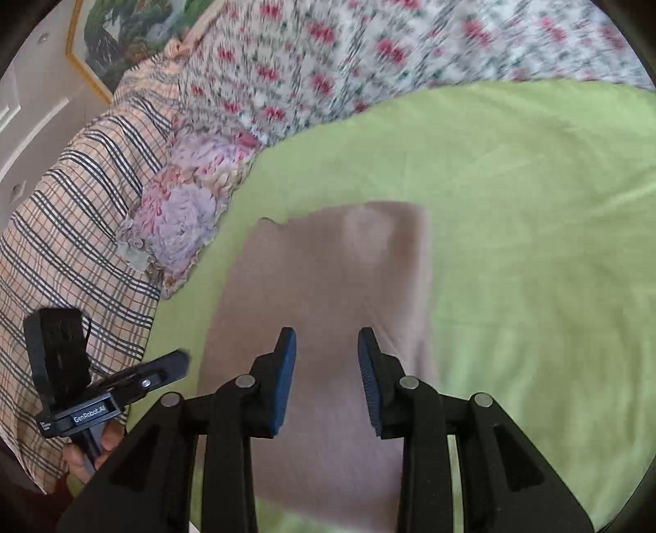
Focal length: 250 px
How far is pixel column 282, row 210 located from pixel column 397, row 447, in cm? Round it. 34 cm
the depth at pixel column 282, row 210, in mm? 374 mm
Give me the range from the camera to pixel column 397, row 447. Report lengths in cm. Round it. 12 cm
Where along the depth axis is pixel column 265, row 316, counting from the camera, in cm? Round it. 23 cm
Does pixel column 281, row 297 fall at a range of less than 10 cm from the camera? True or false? false
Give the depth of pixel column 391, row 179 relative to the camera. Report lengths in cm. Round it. 28 cm
